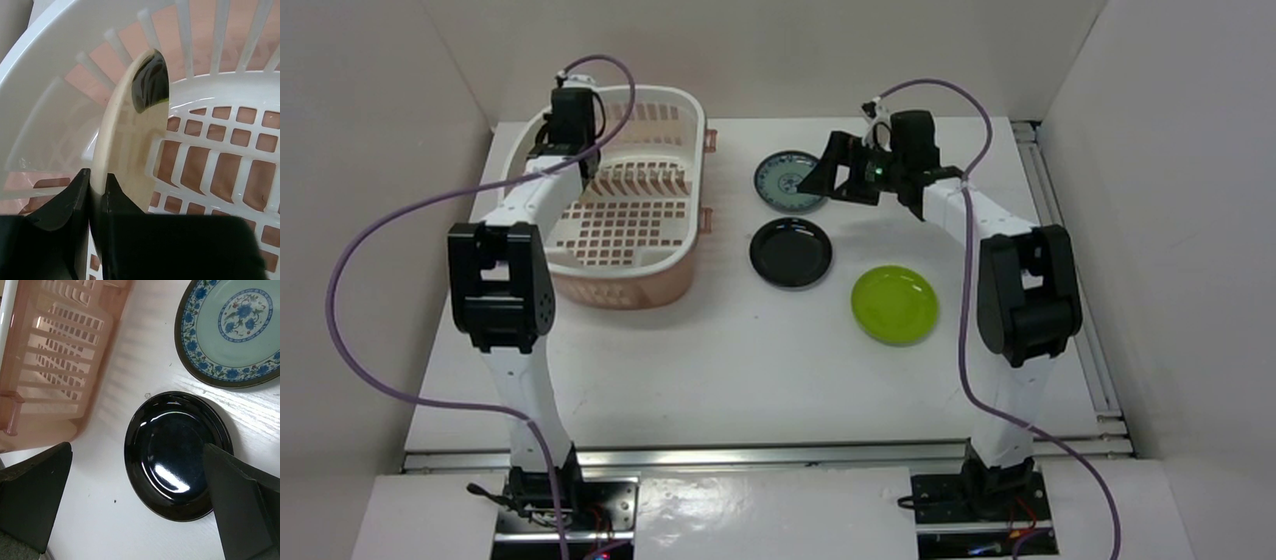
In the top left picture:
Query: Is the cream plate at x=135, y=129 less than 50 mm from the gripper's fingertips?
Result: Yep
